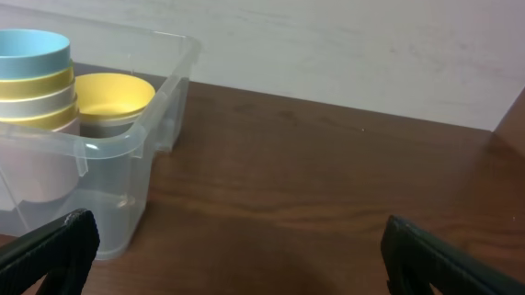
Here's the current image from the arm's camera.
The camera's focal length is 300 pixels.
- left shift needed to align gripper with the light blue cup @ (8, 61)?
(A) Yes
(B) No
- A
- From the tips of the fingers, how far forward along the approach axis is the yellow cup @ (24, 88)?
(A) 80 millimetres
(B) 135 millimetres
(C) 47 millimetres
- B
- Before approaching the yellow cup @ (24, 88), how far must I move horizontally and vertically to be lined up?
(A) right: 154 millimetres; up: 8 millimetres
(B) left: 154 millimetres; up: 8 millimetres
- B
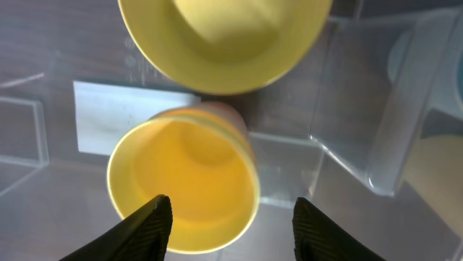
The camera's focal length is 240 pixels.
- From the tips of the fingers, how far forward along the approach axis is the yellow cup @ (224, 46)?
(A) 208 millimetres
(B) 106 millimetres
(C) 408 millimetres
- B
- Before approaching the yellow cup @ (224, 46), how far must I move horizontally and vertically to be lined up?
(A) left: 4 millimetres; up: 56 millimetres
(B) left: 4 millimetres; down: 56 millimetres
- A
